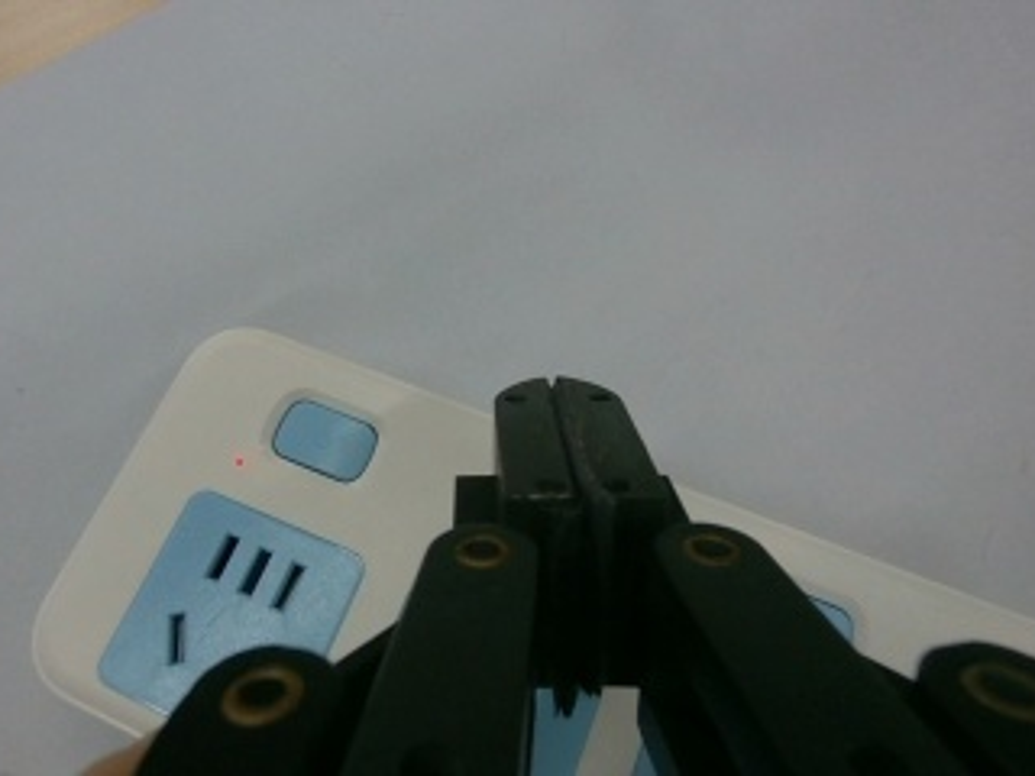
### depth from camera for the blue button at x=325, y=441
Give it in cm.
12.6 cm

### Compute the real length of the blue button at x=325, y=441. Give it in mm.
19 mm

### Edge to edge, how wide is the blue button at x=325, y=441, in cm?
1.2 cm

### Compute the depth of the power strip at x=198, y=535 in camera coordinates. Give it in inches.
4.7 in

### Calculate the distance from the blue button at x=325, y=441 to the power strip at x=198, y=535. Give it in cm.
2.6 cm

